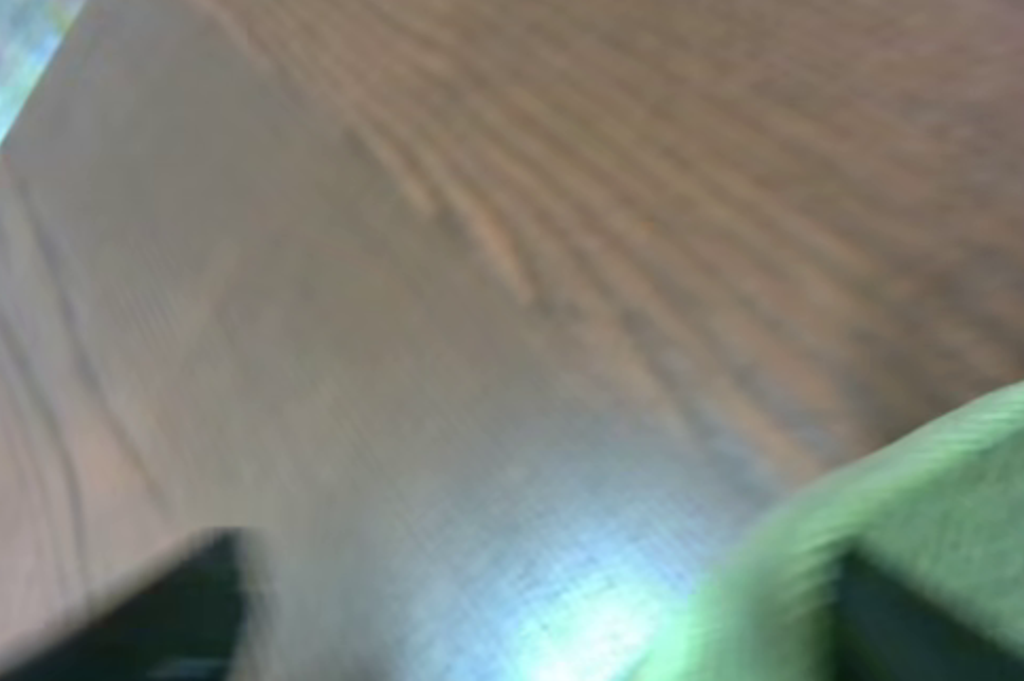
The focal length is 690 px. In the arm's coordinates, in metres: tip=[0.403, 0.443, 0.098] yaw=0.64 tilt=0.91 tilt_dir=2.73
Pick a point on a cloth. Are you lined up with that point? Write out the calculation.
Cloth: at (1022, 508)
Where the gripper would land if lowered vertically: (720, 574)
Error right in the image ≈ 0.065 m
Error up in the image ≈ 0.013 m
Image right, in the arm's axes = (cos(yaw), sin(yaw)) = (cos(0.64), sin(0.64)) = (0.802, 0.597)
Image up, in the arm's axes = (-sin(yaw), cos(yaw)) = (-0.597, 0.802)
Move = error right × image right + error up × image up = 0.065 × (0.802, 0.597) + 0.013 × (-0.597, 0.802) = (0.044, 0.049) m
Target = tip + move = (0.403, 0.443) + (0.044, 0.049) = (0.447, 0.492) m
Length of the move = √(0.044² + 0.049²) = 0.066 m
Lined up (within 0.02 m)? 0.066 ≥ 0.02, so no
